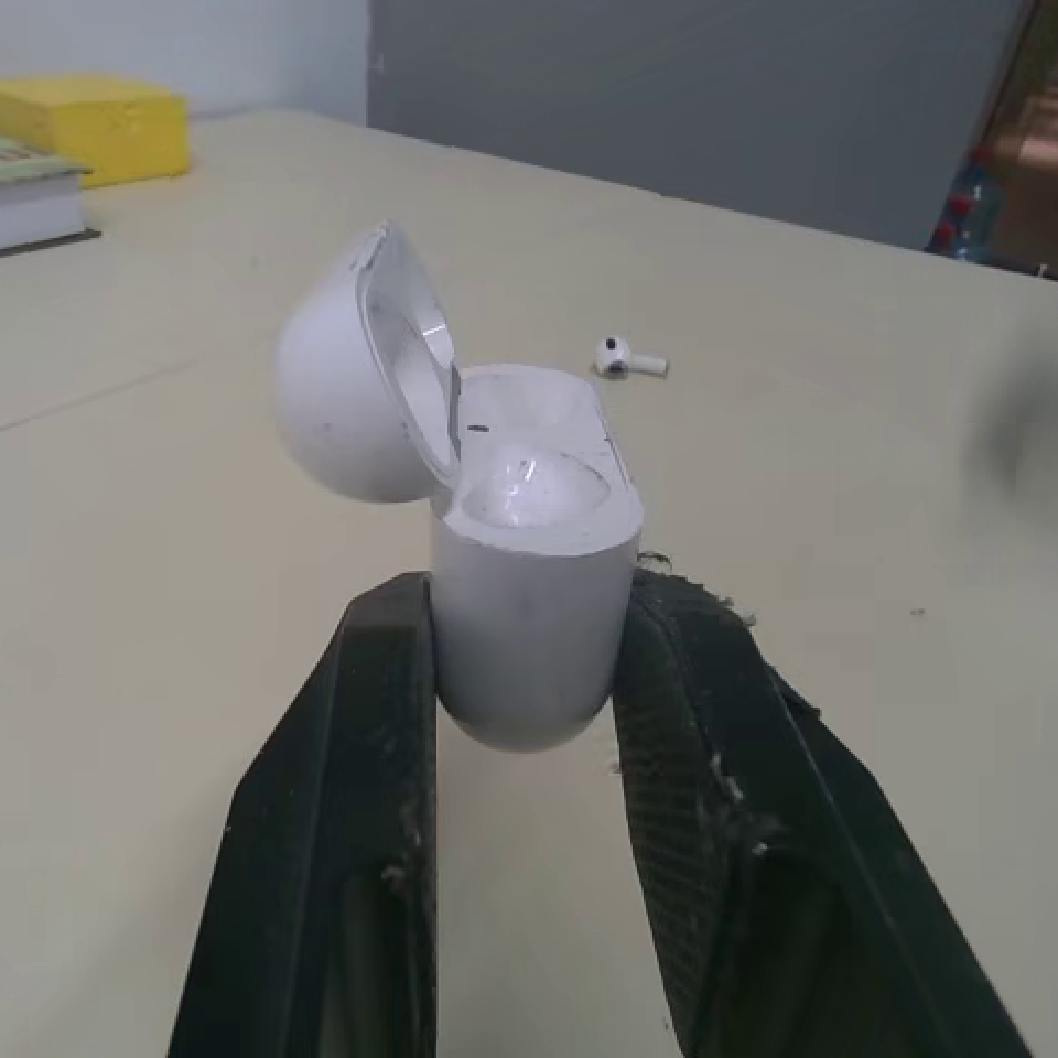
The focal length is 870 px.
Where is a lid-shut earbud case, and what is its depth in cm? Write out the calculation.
Pixel: (508, 450)
Opposite edges: (342, 256), (608, 693)
Size in pixels = √((608 - 342)² + (693 - 256)²) = 512 px
Real size ≈ 5.0 cm
Depth = focal length · real size / size in pixels = 870 · 5.0 / 512 = 8.5 cm
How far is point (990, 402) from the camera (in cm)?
37.1
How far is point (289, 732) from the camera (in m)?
0.07
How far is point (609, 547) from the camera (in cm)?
7.7
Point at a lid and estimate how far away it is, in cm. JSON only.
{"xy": [366, 364], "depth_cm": 7.5}
